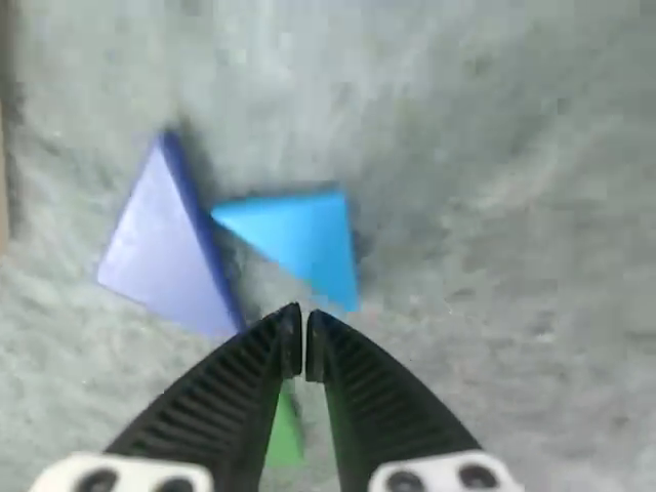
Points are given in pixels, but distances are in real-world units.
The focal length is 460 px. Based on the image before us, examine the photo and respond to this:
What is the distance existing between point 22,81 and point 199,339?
0.083m

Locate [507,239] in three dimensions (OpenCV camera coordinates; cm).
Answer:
(4.5, -0.2, 12.4)

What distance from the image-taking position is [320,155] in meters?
0.115

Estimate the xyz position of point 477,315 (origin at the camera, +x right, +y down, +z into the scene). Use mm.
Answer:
(41, 20, 136)

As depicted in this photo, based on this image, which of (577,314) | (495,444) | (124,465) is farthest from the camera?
(495,444)

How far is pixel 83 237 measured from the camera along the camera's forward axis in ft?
0.422

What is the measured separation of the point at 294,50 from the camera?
0.102 metres

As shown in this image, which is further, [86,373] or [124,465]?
[86,373]

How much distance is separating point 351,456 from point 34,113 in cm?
10.7

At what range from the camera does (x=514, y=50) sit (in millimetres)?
101

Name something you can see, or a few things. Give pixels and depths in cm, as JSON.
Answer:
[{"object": "purple triangle", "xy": [165, 247], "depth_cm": 11.9}, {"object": "blue triangle", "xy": [298, 236], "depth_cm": 11.7}]

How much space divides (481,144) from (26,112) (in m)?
0.110

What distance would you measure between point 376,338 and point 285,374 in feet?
0.121

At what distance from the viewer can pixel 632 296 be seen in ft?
0.430

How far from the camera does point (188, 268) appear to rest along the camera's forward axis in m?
0.122

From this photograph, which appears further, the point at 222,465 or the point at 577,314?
the point at 577,314

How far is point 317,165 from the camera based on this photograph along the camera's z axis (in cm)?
11.6

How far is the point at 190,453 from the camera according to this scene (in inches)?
3.11
